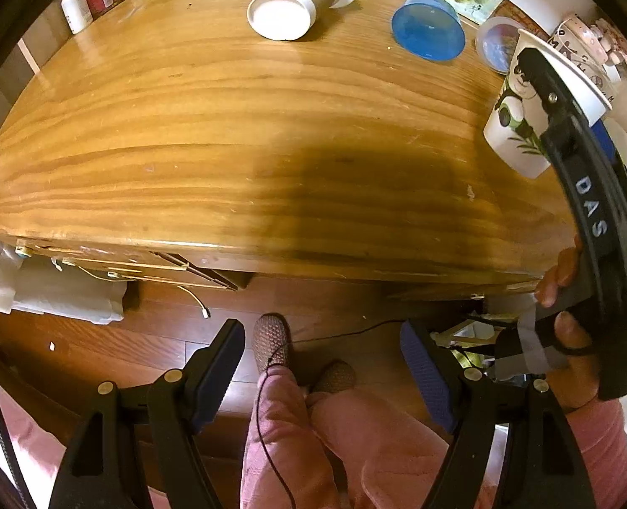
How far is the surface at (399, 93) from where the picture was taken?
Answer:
Somewhere near 0.162 m.
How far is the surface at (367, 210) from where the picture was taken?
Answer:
Somewhere near 0.136 m.
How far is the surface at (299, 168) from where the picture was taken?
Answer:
Somewhere near 0.136 m.
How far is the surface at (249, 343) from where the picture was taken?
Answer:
Somewhere near 0.794 m.
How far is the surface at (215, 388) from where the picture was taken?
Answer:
Somewhere near 0.078 m.
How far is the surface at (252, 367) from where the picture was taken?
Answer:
Somewhere near 0.783 m.
